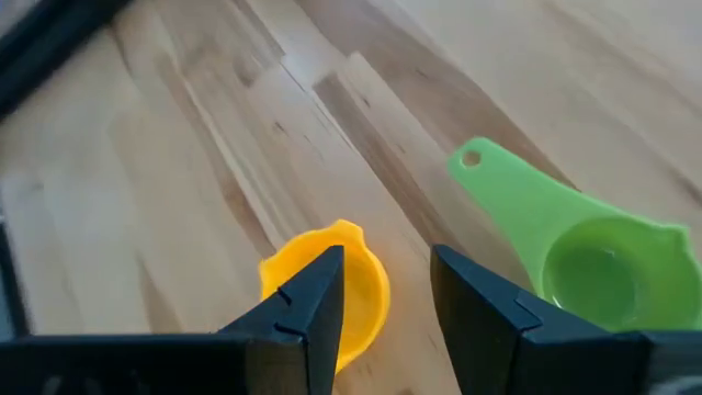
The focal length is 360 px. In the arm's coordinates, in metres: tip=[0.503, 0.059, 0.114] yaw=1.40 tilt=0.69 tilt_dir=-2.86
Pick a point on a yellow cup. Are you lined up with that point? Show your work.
Yellow cup: pixel (366, 284)
Spot straight below the gripper: (441, 274)
Gap right in the picture ≈ -0.035 m
Gap up in the picture ≈ -0.006 m
Picture right, in the arm's axes = (cos(yaw), sin(yaw)) = (cos(1.40), sin(1.40)) = (0.170, 0.985)
Picture up, in the arm's axes = (-sin(yaw), cos(yaw)) = (-0.985, 0.170)
Move = gap right · picture right + gap up · picture up = -0.035 · (0.170, 0.985) + (-0.006) · (-0.985, 0.170) = (0.000, -0.035) m
New position = tip + move = (0.503, 0.059) + (0.000, -0.035) = (0.503, 0.024) m
Distance to move = √(0.000² + (-0.035)²) = 0.035 m
Lined up (within 0.02 m)? 0.035 ≥ 0.02, so no
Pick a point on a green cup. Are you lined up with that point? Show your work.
Green cup: pixel (610, 263)
Spot straight below the gripper: (441, 274)
Gap right in the picture ≈ 0.089 m
Gap up in the picture ≈ 0.005 m
Picture right, in the arm's axes = (cos(yaw), sin(yaw)) = (cos(1.40), sin(1.40)) = (0.170, 0.985)
Picture up, in the arm's axes = (-sin(yaw), cos(yaw)) = (-0.985, 0.170)
Move = gap right · picture right + gap up · picture up = 0.089 · (0.170, 0.985) + 0.005 · (-0.985, 0.170) = (0.010, 0.089) m
New position = tip + move = (0.503, 0.059) + (0.010, 0.089) = (0.513, 0.148) m
Distance to move = √(0.010² + 0.089²) = 0.090 m
Lined up (within 0.02 m)? 0.090 ≥ 0.02, so no
